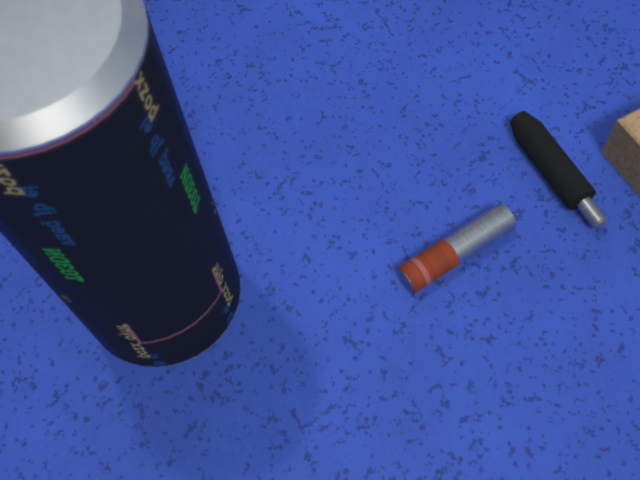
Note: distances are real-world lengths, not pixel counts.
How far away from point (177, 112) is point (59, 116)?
0.129 feet

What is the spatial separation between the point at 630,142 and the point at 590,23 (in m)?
0.073

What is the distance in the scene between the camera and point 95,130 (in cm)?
14.8

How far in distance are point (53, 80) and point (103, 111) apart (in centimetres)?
1.1

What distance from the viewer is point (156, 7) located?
334 millimetres

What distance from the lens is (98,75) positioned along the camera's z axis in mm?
146

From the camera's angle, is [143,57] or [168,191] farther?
[168,191]

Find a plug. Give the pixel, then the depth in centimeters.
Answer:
[556,167], 27.4 centimeters

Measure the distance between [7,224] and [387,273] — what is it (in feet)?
0.446

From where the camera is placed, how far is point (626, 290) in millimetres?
262

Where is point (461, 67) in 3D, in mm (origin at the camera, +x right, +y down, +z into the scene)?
(56, -69, 309)

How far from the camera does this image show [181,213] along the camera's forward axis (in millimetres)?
193

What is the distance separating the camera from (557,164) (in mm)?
274

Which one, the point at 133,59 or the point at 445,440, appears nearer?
the point at 133,59

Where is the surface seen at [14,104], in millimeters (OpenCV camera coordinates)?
(-56, -25, 143)

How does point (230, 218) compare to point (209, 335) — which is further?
point (230, 218)

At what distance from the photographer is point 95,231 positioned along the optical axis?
17.3cm

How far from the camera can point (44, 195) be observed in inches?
6.18
